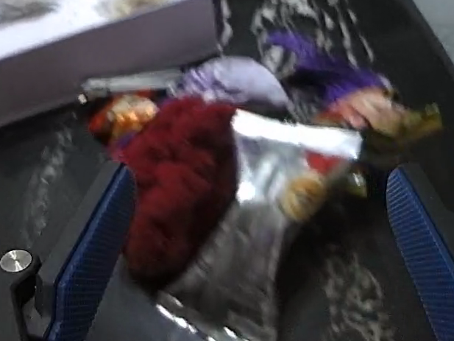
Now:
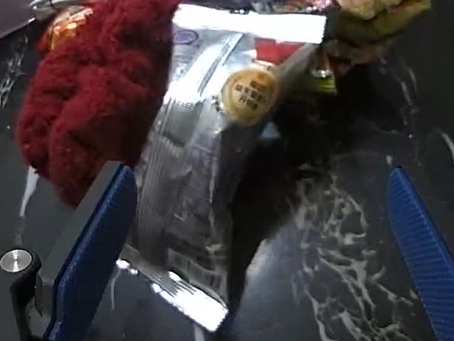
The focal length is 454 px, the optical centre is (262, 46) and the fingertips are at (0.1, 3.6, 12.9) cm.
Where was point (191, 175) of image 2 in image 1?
[255, 257]
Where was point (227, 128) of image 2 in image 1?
[288, 225]
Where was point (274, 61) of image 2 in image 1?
[322, 171]
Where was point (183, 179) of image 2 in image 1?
[248, 260]
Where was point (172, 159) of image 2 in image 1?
[242, 246]
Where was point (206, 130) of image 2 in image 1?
[270, 225]
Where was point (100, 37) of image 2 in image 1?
[171, 137]
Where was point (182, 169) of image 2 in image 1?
[249, 253]
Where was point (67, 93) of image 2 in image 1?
[146, 184]
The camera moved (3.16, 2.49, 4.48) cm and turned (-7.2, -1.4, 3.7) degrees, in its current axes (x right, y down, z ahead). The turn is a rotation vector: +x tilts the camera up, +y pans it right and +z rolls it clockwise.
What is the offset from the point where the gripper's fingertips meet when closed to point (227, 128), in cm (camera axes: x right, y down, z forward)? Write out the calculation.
Same point in image 1: (288, 225)
Lens distortion: noticeable, but triangulation still works here
Without the rotation = (288, 225) rotated by (7.2, 1.4, -3.7) degrees = (307, 160)
Parallax in x = 307 - 227 = 80 px
Pixels from centre = 307 - 262 = 45 px
Depth = (focal length * move right - pixels from centre * move ahead) / parallax = (454 * 3.16 - 45 * 4.48) / 80 = (1434.64 - 201.6) / 80 = 1233.04 / 80 = 15.4 cm
Right of the camera = (x - centre x) * depth / focal length = (227 - 262) * 15.4 / 454 = -1.2 cm
Down from the camera = (y - centre y) * depth / focal length = (128 - 46) * 15.4 / 454 = 2.8 cm
Offset = (right, down, depth) - fingertips = (-1.2, 2.8, 15.4) - (0.1, 3.6, 12.9) = (-1.3, -0.8, 2.5) cm
If I closed now, would that point be between the fingertips? no
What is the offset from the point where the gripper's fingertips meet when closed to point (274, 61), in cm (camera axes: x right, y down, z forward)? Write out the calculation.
Same point in image 1: (322, 171)
Lens distortion: small
Without the rotation = (322, 171) rotated by (7.2, 1.4, -3.7) degrees = (338, 107)
Parallax in x = 338 - 274 = 64 px
Pixels from centre = 338 - 262 = 76 px
Depth = (focal length * move right - pixels from centre * move ahead) / parallax = (454 * 3.16 - 76 * 4.48) / 64 = (1434.64 - 340.48) / 64 = 1094.16 / 64 = 17.1 cm
Right of the camera = (x - centre x) * depth / focal length = (274 - 262) * 17.1 / 454 = 0.5 cm
Down from the camera = (y - centre y) * depth / focal length = (61 - 46) * 17.1 / 454 = 0.6 cm
Offset = (right, down, depth) - fingertips = (0.5, 0.6, 17.1) - (0.1, 3.6, 12.9) = (0.4, -3.0, 4.2) cm
If I closed now, would that point be between the fingertips? no
